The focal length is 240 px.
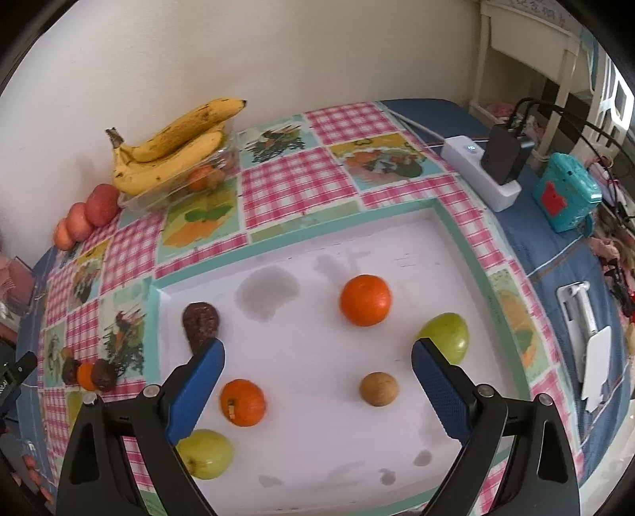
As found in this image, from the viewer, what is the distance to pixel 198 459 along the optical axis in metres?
0.110

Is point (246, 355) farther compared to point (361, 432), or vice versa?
point (246, 355)

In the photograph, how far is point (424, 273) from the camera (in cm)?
20.0

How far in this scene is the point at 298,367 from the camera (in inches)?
7.08

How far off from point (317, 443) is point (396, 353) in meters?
0.093

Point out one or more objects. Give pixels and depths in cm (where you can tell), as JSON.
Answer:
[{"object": "teal gadget", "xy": [566, 199]}, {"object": "white tray", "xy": [318, 468], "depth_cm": 14.0}, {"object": "white power strip", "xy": [480, 173], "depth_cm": 22.4}, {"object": "white phone stand", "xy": [587, 337]}]

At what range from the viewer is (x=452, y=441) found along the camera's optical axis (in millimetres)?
134

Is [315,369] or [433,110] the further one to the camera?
[433,110]

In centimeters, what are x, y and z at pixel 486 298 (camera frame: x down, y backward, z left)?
(2.1, -16.4, -14.0)

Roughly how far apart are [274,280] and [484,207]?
241 mm

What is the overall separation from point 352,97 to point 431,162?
224 millimetres

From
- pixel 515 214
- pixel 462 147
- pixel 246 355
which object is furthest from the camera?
pixel 462 147

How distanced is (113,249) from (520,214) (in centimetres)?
57.8

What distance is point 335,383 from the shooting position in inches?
6.72

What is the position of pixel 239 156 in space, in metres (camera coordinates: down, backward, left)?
(-0.179, -0.331, 0.119)

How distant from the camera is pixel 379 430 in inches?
5.86

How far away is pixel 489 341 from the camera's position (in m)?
0.162

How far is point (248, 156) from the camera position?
0.328m
